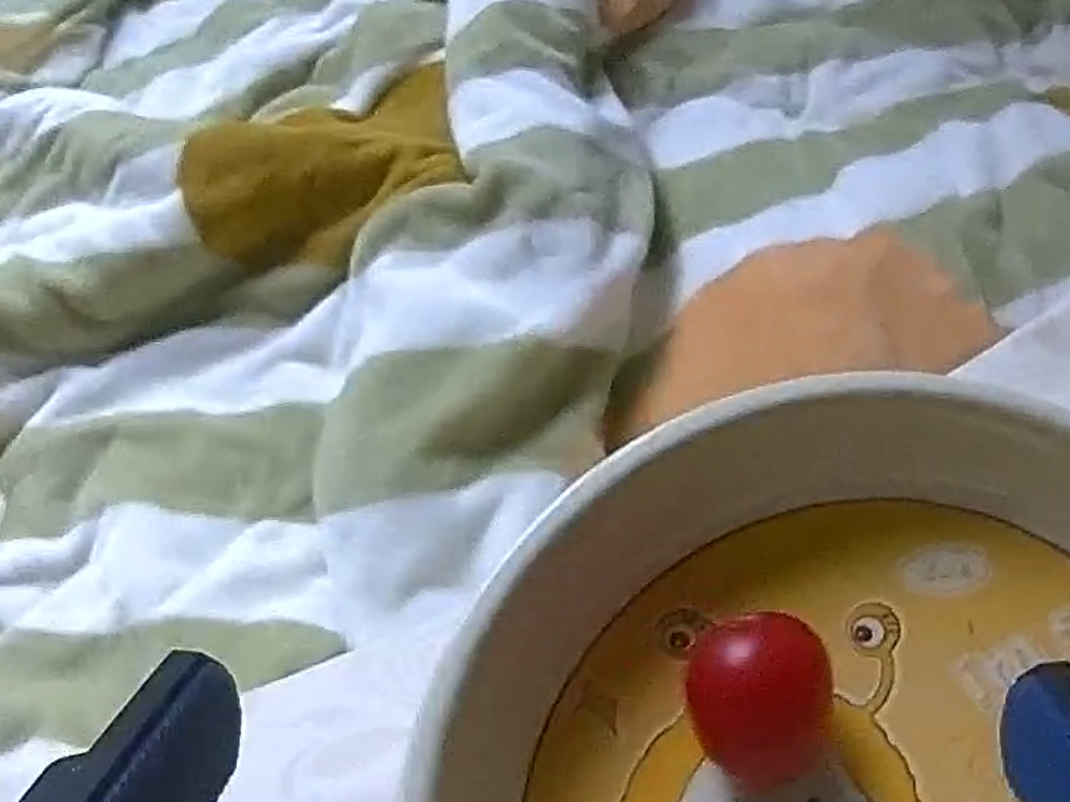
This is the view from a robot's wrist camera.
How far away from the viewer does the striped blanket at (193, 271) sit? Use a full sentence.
From the viewpoint of this photo, the striped blanket at (193, 271) is 48 centimetres away.
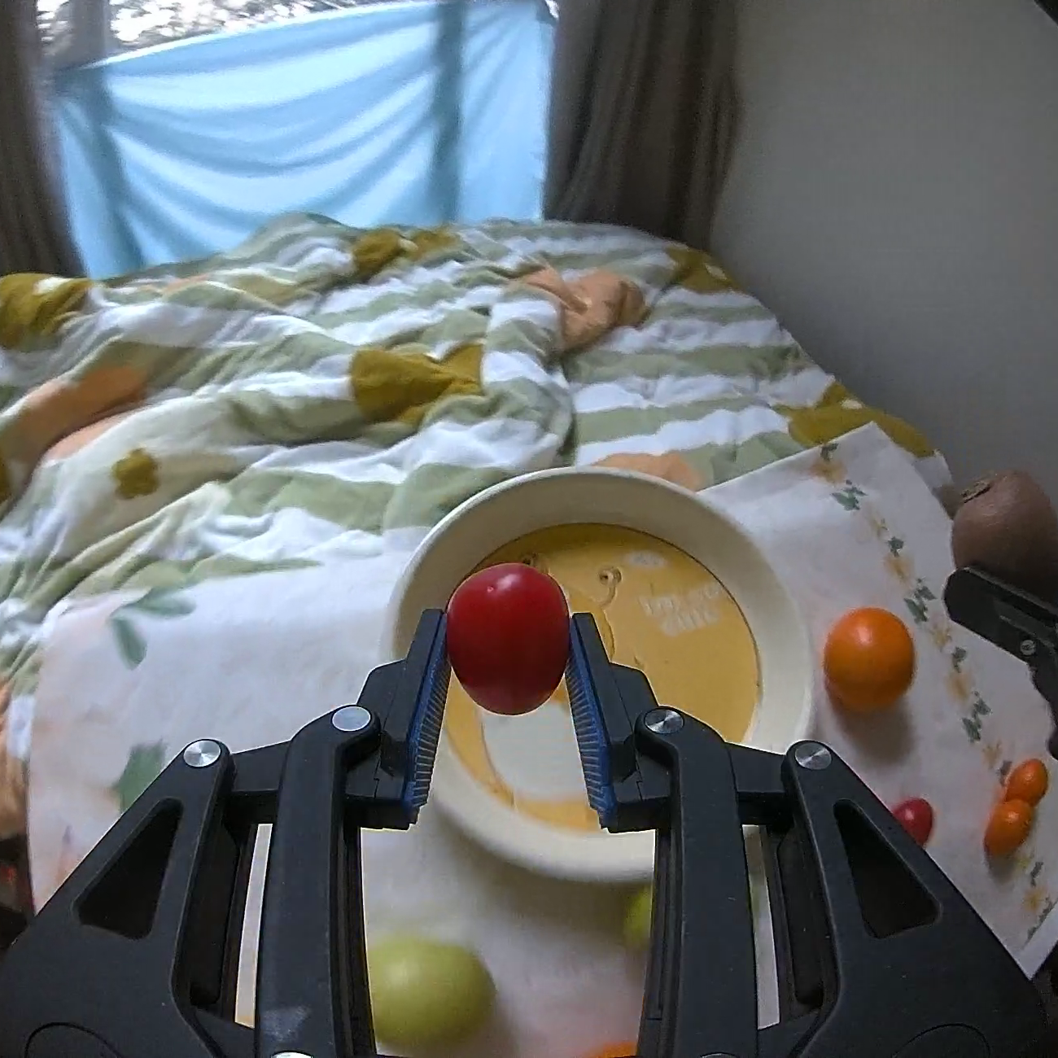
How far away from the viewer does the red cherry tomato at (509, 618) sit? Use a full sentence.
From the viewpoint of this photo, the red cherry tomato at (509, 618) is 10 centimetres away.
